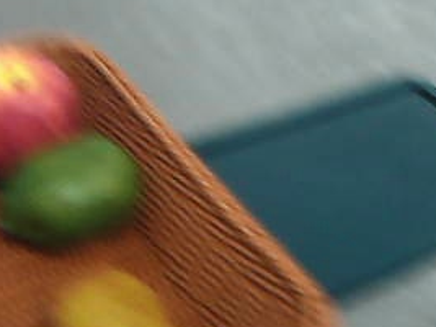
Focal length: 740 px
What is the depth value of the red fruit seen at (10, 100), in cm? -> around 42.1 cm
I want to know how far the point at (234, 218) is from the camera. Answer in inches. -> around 14.9 in
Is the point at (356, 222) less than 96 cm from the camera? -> yes
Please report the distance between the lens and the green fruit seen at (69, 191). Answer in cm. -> around 39.7 cm
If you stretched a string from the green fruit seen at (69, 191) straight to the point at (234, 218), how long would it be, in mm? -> around 91 mm
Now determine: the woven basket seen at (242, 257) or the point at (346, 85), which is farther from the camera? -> the point at (346, 85)
